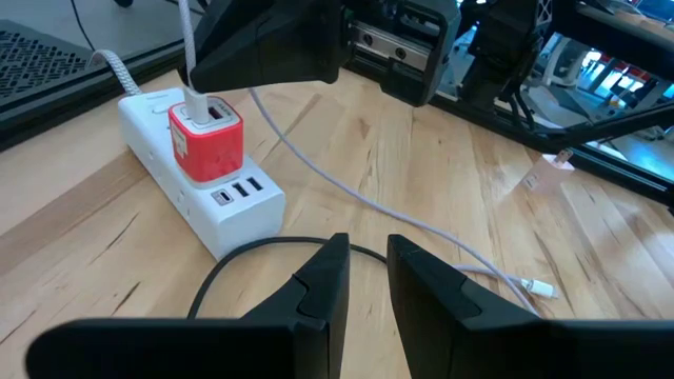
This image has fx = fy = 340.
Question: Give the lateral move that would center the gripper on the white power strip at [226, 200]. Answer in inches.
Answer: 3.0 inches to the left.

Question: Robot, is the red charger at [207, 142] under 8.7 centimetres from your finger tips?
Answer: No.

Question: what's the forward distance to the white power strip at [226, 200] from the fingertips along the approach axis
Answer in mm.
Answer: 88 millimetres.

